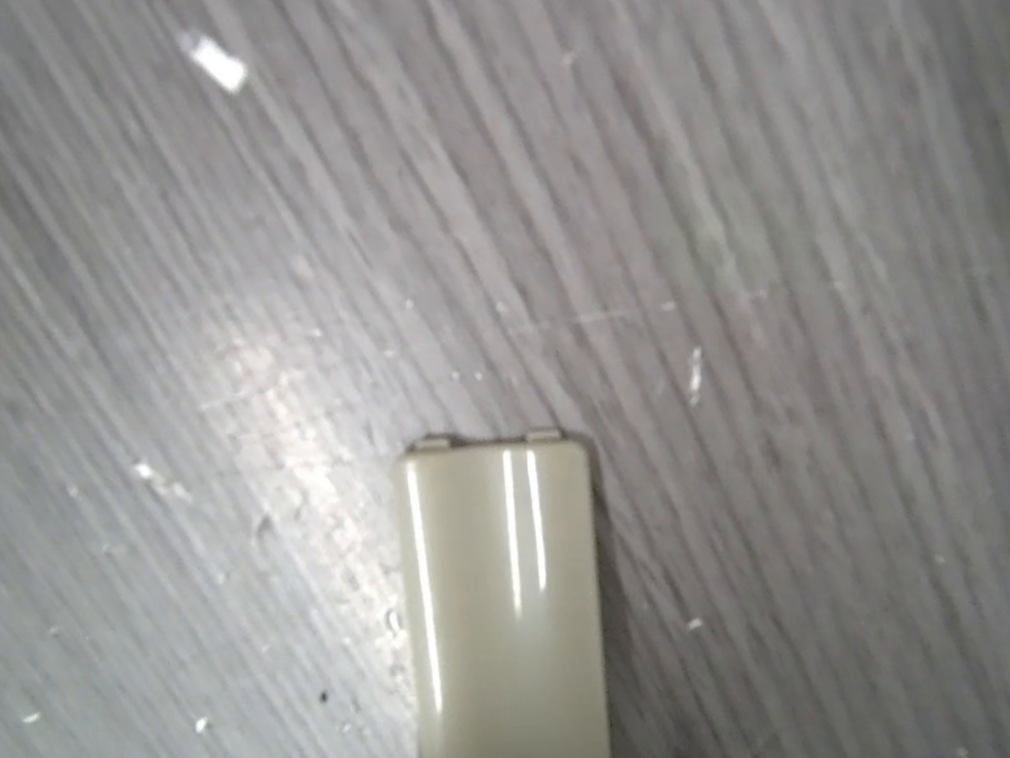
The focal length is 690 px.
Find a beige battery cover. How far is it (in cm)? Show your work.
Pixel: (494, 506)
Edges: (417, 688), (603, 676)
Span in pixels = √((603 − 417)² + (688 − 676)²) = 186 px
Physical span ≈ 2.3 cm
Distance from the camera = focal length × physical span ÷ span in pixels = 690 × 2.3 ÷ 186 = 8.5 cm
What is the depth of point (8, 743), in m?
0.102
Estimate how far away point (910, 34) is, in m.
0.069
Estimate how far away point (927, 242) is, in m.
0.074
